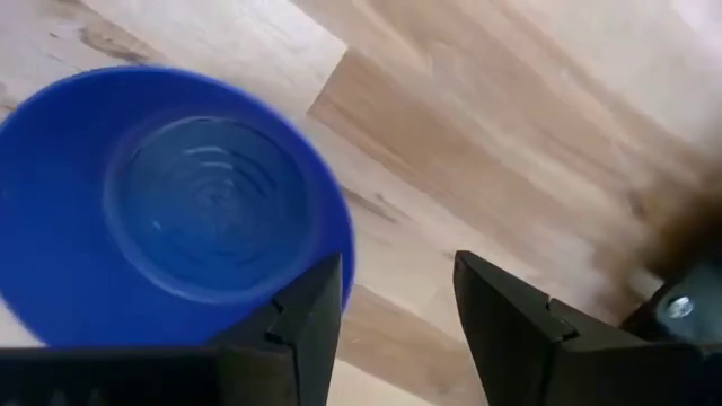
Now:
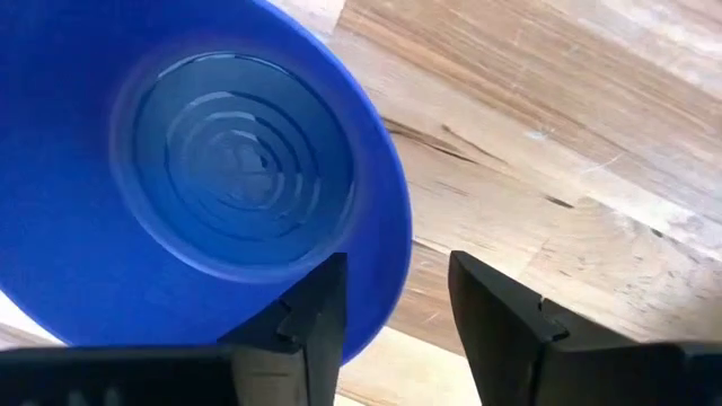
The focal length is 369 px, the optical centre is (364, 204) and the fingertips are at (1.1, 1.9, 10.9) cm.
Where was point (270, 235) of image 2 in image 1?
[235, 265]
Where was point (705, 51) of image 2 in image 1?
[545, 168]
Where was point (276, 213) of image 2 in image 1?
[243, 247]
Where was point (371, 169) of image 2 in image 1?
[324, 213]
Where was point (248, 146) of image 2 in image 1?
[226, 189]
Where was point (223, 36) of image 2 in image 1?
[211, 107]
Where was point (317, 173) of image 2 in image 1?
[280, 212]
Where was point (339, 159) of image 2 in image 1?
[299, 204]
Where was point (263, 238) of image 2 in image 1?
[229, 268]
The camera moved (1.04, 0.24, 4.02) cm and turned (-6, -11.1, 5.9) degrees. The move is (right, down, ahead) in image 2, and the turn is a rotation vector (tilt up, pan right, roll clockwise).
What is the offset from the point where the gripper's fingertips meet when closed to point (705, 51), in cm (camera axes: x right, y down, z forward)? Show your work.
In image 1: (545, 168)
Lens distortion: small
Without the rotation = (545, 168) rotated by (6, 11.1, -5.9) degrees = (642, 96)
Disparity in x = 642 - 705 = -63 px
Pixels from centre = 642 - 364 = 278 px
Depth = (focal length * move right - pixels from centre * move ahead) / disparity = (369 * 1.04 - 278 * 4.02) / (-63) = (383.76 - 1117.56) / (-63) = -733.8 / (-63) = 11.6 cm
Right of the camera = (x - centre x) * depth / focal length = (705 - 364) * 11.6 / 369 = 10.7 cm
Down from the camera = (y - centre y) * depth / focal length = (51 - 204) * 11.6 / 369 = -4.8 cm
Offset = (right, down, depth) - fingertips = (10.7, -4.8, 11.6) - (1.1, 1.9, 10.9) = (9.6, -6.7, 0.7) cm
Between the fingers? no
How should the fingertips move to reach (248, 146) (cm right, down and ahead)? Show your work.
In image 1: (226, 189)
Lens distortion: small
Without the rotation = (226, 189) rotated by (6, 11.1, -5.9) degrees = (299, 162)
Disparity in x = 299 - 248 = 51 px
Pixels from centre = 299 - 364 = -65 px
Depth = (focal length * move right - pixels from centre * move ahead) / disparity = (369 * 1.04 - (-65) * 4.02) / 51 = (383.76 - (-261.3)) / 51 = 645.06 / 51 = 12.6 cm
Right of the camera = (x - centre x) * depth / focal length = (248 - 364) * 12.6 / 369 = -4.0 cm
Down from the camera = (y - centre y) * depth / focal length = (146 - 204) * 12.6 / 369 = -2.0 cm
Offset = (right, down, depth) - fingertips = (-4.0, -2.0, 12.6) - (1.1, 1.9, 10.9) = (-5.1, -3.9, 1.7) cm
Between the fingers? no
